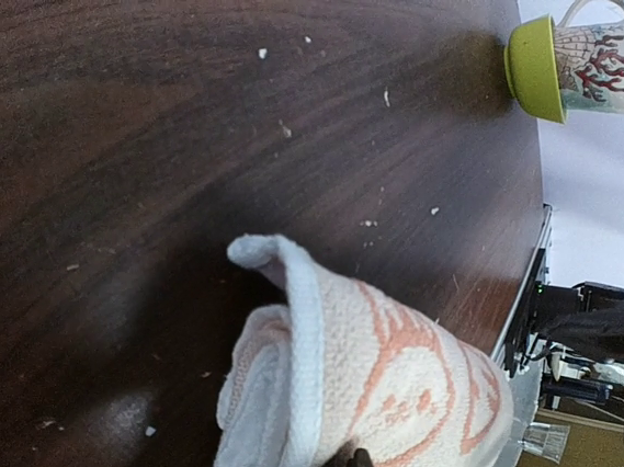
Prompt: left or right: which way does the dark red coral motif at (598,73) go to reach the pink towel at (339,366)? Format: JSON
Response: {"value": "left"}

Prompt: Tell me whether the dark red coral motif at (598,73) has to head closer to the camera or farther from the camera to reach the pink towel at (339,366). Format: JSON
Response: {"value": "closer"}

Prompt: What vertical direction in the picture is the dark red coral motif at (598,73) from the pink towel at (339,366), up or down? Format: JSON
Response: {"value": "up"}

